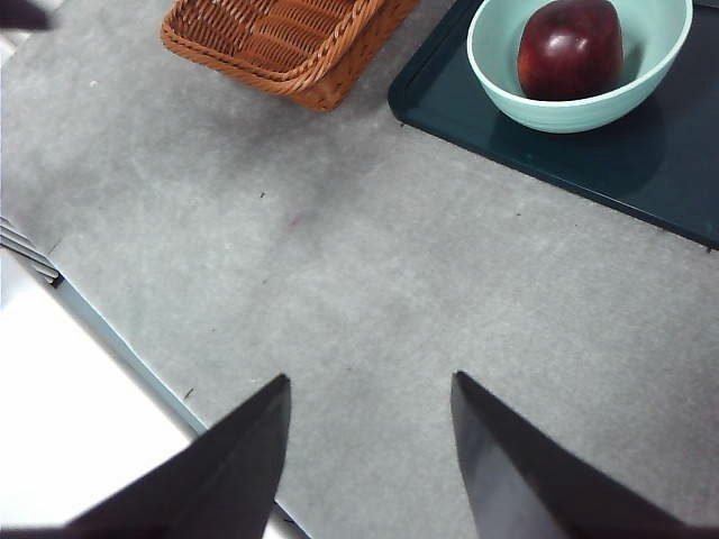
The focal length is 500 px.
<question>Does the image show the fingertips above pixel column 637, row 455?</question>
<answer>Yes</answer>
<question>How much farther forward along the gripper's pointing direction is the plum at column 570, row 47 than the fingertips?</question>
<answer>About 21.2 cm</answer>
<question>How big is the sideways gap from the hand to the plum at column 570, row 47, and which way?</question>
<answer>11.4 cm to the right</answer>
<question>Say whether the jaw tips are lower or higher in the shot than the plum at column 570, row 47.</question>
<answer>Lower</answer>
